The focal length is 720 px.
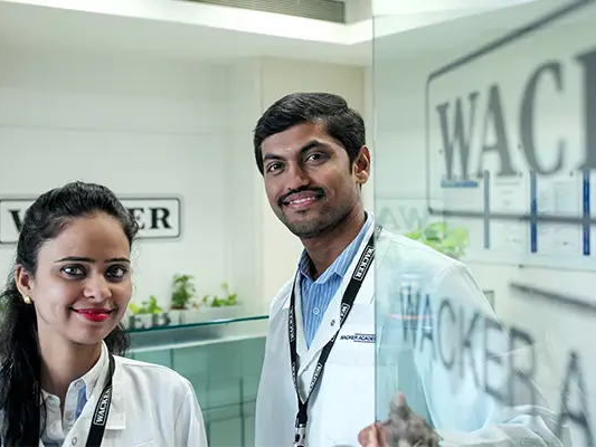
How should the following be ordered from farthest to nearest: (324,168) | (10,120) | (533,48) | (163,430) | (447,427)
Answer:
(10,120) → (324,168) → (163,430) → (447,427) → (533,48)

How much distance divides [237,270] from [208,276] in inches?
8.7

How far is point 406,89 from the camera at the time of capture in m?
1.16

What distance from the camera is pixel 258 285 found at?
505cm

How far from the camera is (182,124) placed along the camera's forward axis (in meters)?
5.19

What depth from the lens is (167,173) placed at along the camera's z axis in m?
5.13

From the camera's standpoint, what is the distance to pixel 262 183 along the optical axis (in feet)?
16.4

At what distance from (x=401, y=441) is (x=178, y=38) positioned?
3.59 meters

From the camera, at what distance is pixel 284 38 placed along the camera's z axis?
435 cm

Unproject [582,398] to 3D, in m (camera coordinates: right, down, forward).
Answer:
(0.35, 0.21, 0.88)

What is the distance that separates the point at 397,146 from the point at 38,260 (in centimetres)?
75

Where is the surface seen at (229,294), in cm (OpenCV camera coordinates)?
(-50, 52, 533)

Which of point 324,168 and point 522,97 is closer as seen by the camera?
point 522,97

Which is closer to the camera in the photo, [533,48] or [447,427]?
[533,48]

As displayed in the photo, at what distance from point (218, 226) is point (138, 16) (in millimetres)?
1917

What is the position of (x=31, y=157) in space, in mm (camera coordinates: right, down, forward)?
(-1691, -423, 4634)

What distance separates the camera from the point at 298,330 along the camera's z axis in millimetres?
1846

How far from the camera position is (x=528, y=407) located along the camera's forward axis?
960mm

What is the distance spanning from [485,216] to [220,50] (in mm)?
3957

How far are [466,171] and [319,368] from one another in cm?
82

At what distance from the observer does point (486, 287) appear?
40.0 inches

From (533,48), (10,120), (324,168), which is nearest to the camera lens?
(533,48)

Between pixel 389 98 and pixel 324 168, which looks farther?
pixel 324 168
